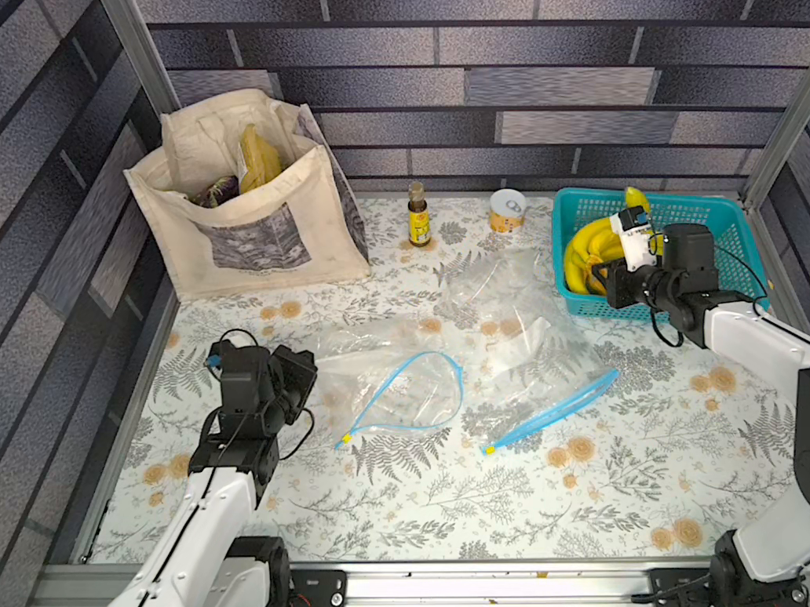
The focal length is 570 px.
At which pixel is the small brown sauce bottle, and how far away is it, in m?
(419, 208), 1.077 m
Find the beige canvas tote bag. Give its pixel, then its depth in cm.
(245, 193), 85.5 cm
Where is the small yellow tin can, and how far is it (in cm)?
(506, 205), 113.7 cm
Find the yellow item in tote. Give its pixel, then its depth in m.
(264, 160), 0.969 m
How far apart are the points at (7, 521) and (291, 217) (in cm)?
53.1
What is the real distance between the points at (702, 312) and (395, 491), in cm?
50.7
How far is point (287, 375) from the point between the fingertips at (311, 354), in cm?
10.4
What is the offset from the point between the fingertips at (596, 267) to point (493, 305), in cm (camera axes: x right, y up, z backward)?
-16.4, -7.4, -10.0
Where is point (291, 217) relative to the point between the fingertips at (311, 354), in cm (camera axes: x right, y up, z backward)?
-4.1, 21.4, -3.6
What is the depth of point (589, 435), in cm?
90.4
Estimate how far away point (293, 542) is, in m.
0.807
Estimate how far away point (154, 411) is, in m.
0.924
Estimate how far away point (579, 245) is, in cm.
98.1
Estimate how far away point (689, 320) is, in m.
0.701
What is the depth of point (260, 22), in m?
0.969
